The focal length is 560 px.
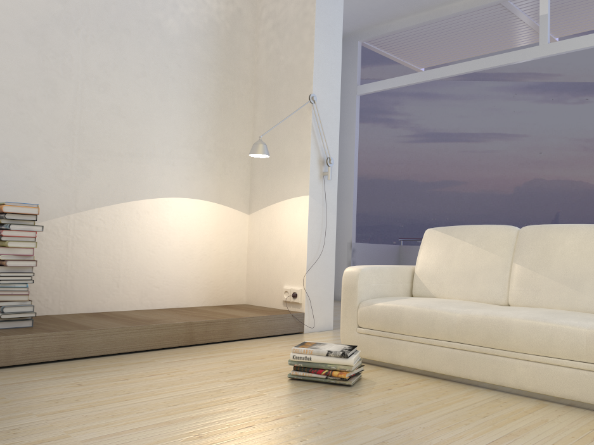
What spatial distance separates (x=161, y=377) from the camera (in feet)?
9.06

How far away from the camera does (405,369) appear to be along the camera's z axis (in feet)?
10.3

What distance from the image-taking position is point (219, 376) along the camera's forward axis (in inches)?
112

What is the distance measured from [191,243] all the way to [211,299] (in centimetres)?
51

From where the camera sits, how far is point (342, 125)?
7617 millimetres

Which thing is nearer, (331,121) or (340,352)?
(340,352)

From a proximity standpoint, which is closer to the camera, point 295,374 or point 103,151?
point 295,374

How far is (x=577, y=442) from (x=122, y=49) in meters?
3.67

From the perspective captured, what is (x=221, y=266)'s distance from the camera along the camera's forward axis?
472 cm

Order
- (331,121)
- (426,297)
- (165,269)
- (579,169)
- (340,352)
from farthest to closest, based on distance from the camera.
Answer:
(579,169) > (331,121) > (165,269) > (426,297) > (340,352)

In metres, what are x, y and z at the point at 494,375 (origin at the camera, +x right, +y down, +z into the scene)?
(0.96, 0.74, 2.76)

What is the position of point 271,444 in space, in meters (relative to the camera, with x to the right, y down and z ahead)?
(-0.09, 0.74, 1.89)

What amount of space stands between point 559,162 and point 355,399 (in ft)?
31.3

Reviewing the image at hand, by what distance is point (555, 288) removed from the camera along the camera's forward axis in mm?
3119

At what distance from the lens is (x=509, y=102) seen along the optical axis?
35.1 feet

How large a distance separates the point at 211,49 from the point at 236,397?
3.14 m

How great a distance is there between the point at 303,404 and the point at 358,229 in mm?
8475

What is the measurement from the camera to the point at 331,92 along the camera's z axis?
4.67 metres

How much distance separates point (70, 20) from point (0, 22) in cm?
46

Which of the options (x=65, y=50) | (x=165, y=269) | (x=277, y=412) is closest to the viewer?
(x=277, y=412)

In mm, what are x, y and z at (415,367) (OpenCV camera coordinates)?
(643, 787, 3068)

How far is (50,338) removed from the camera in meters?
2.97

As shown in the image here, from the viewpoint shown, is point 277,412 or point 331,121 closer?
point 277,412
